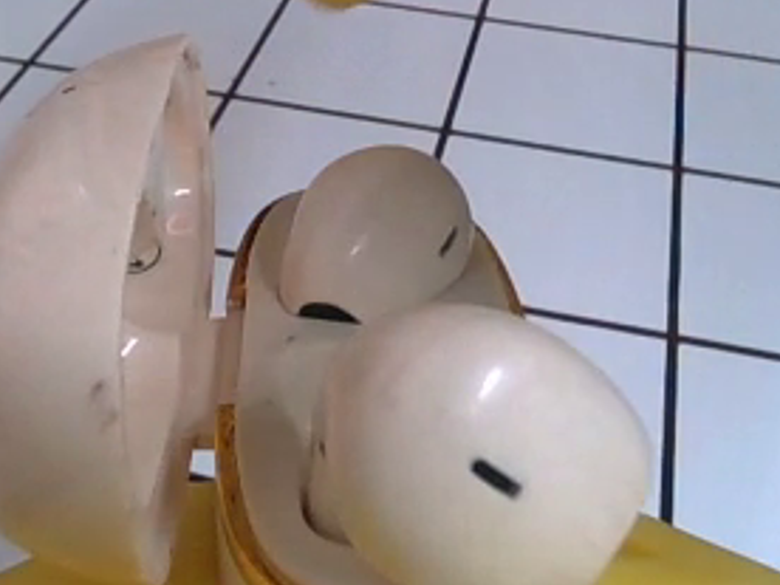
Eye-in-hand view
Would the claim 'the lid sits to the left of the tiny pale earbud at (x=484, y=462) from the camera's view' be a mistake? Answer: No
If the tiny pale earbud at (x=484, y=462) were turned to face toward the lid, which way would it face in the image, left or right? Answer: Left
